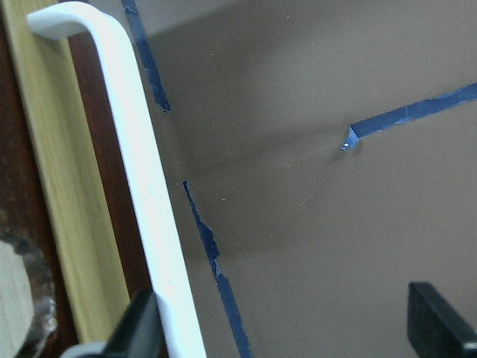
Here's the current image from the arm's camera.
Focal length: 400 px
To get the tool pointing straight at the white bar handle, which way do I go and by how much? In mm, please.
Left 85 millimetres / up 107 millimetres
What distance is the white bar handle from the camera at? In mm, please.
152 millimetres
